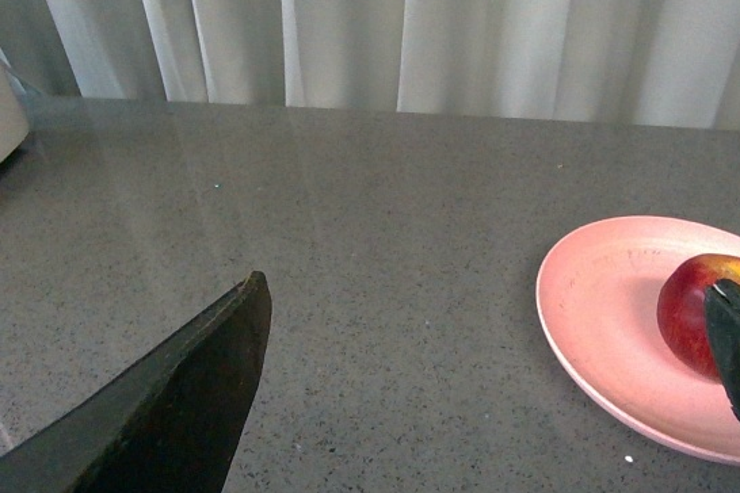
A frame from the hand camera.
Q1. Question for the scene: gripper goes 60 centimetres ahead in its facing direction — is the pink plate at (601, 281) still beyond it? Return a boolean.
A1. False

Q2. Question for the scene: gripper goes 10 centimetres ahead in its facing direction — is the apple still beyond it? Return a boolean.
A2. True

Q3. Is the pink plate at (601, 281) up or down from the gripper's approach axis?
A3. Down.

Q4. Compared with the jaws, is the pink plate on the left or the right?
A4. Right.

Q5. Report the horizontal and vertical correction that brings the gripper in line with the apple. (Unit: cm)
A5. 15.7 centimetres right, then 18.3 centimetres down.

